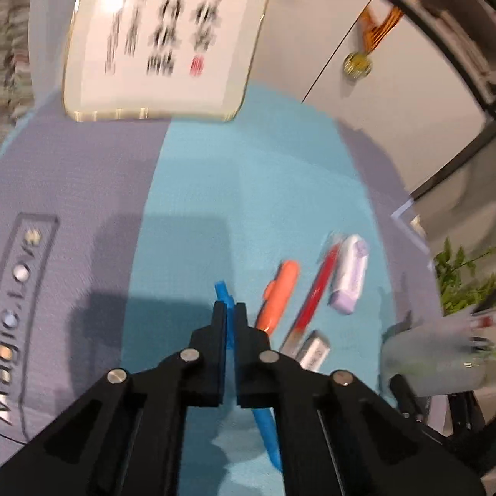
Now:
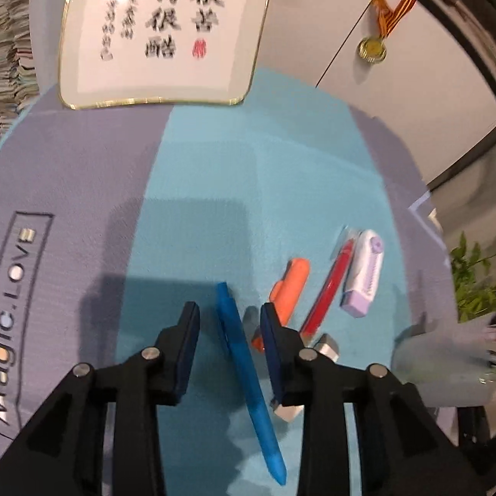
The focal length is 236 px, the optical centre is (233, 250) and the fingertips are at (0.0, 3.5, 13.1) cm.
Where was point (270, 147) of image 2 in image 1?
[261, 160]
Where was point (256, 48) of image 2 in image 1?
[249, 67]
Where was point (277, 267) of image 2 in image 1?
[270, 268]
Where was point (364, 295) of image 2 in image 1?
[350, 294]
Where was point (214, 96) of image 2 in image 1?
[209, 112]
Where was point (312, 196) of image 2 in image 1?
[300, 205]
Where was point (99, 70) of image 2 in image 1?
[102, 82]
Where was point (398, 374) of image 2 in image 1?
[387, 369]
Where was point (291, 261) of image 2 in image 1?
[282, 263]
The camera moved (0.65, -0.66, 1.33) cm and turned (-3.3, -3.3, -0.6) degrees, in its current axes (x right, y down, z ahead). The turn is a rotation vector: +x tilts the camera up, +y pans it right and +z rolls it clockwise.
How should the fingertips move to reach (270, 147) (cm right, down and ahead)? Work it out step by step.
Same point in image 1: (261, 160)
Lens distortion: small
Corrected for the turn = (261, 160) rotated by (3.3, 3.3, 0.6) degrees = (277, 144)
Shift in x = 277 − 270 = 7 px, too small to triangulate
Estimated depth ≈ 20.1 cm
Right of the camera ≈ 3.4 cm
Down from the camera ≈ -9.4 cm
From the fingertips = (right, down, depth) − fingertips = (3.4, -9.4, 20.1) − (0.0, 3.5, 13.1) = (3.4, -12.9, 7.0) cm
Between the fingers? no
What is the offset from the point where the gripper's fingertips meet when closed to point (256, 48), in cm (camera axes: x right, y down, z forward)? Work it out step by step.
Same point in image 1: (249, 67)
Lens distortion: too large to triangulate
Estimated depth ≈ 16.8 cm
Right of the camera ≈ 2.3 cm
Down from the camera ≈ -19.9 cm
From the fingertips = (right, down, depth) − fingertips = (2.3, -19.9, 16.8) − (0.0, 3.5, 13.1) = (2.3, -23.4, 3.7) cm
Between the fingers? no
